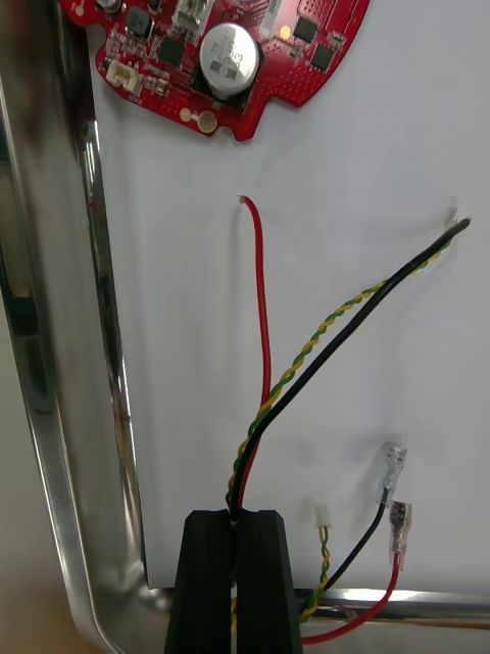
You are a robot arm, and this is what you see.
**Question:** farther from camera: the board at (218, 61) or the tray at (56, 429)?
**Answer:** The tray.

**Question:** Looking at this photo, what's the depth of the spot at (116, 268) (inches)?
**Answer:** 5.8 in.

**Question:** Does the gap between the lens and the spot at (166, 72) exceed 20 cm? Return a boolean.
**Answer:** False

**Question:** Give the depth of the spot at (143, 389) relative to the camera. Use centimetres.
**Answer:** 15.9 cm.

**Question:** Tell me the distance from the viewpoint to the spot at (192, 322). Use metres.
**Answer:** 0.150 m.

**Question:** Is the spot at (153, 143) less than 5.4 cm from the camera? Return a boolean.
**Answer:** False

